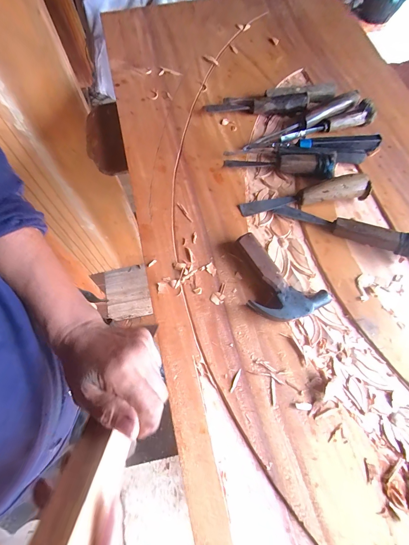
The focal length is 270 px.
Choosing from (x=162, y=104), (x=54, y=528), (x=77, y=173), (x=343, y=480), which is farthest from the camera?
(x=77, y=173)

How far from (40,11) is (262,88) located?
467mm

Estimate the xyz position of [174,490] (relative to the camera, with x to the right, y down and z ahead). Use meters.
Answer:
(-0.118, 0.869, 1.059)

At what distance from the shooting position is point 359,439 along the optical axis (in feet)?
1.092

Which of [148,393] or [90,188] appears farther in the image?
[90,188]

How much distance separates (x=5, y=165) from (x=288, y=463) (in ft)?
1.534

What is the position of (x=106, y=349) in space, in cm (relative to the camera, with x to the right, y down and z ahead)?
(-9.8, 7.8, 26.7)

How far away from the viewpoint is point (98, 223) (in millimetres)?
1046

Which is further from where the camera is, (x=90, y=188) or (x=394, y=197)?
(x=90, y=188)

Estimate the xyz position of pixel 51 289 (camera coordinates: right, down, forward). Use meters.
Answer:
(-0.179, 0.020, 0.309)

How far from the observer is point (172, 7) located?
2.097 ft

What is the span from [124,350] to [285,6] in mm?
896

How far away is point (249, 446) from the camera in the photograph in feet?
1.086

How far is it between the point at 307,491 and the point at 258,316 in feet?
0.693

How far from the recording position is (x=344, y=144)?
0.468m

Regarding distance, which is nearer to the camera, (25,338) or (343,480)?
(25,338)

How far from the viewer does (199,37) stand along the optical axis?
0.595 metres

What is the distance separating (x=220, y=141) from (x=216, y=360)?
0.390 m

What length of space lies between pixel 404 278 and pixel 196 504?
16.55 inches

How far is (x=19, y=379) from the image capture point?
0.263m

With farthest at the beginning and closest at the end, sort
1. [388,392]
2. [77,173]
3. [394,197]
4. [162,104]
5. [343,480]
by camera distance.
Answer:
[77,173]
[162,104]
[394,197]
[388,392]
[343,480]

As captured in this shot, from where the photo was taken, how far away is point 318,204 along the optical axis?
17.46 inches

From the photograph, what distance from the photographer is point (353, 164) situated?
0.487 meters
